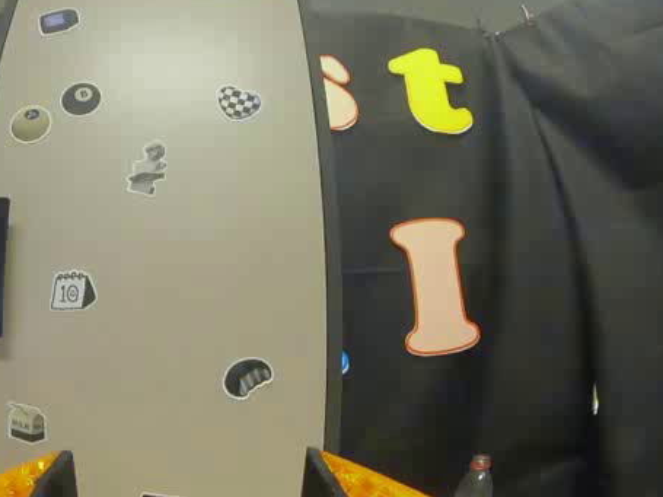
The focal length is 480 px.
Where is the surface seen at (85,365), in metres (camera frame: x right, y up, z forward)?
(-0.193, -0.108, 0.335)

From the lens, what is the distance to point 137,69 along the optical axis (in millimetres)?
405

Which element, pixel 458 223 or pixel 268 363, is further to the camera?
pixel 458 223

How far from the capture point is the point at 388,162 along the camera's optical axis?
1002 millimetres

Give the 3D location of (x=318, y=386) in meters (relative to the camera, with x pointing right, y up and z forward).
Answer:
(-0.007, -0.135, 0.395)

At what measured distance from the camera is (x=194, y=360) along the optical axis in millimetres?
366

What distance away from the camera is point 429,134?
1.033 m

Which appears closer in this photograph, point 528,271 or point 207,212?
point 207,212

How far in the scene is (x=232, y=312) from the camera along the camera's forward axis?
1.266ft

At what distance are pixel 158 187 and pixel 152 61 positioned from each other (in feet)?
0.506

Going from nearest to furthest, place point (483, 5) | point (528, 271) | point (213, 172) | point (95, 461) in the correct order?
point (95, 461)
point (213, 172)
point (528, 271)
point (483, 5)

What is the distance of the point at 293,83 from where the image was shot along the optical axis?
17.89 inches

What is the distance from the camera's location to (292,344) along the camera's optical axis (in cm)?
39.6

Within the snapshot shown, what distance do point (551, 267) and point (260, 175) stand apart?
81.4 centimetres

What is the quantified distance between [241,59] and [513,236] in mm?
761

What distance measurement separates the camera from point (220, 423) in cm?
36.1

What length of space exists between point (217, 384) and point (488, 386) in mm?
762

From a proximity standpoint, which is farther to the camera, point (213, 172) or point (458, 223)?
point (458, 223)

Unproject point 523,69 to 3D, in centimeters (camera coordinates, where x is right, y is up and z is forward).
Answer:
(53.8, 53.1, 111.6)

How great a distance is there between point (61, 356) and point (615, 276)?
1.069 metres

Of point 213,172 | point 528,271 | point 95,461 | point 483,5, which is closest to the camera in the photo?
point 95,461

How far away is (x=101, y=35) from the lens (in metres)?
0.400

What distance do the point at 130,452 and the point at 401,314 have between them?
69.7cm
